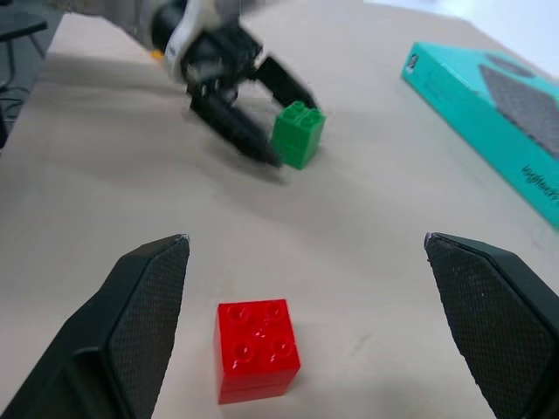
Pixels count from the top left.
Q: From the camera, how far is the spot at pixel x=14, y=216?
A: ~0.190 metres
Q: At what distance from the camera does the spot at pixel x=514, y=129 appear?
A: ~0.322 metres
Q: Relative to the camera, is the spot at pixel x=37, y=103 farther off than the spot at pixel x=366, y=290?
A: Yes
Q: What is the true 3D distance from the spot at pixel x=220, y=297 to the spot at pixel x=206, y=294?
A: ~0.008 metres
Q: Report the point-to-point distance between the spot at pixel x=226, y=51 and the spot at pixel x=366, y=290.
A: ~0.183 metres
